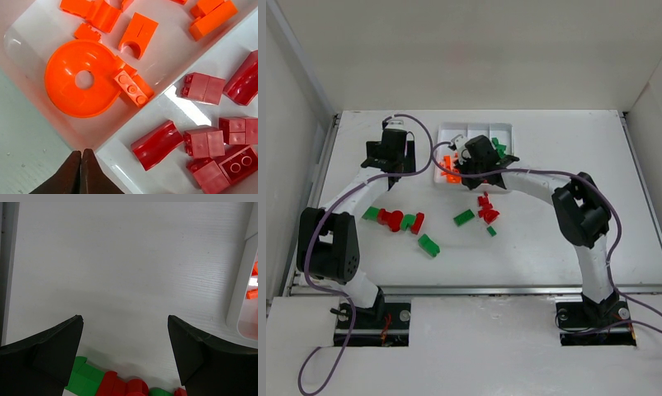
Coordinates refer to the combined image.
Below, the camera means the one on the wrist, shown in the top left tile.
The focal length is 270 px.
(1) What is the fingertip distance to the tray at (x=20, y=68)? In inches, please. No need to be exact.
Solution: ~3 in
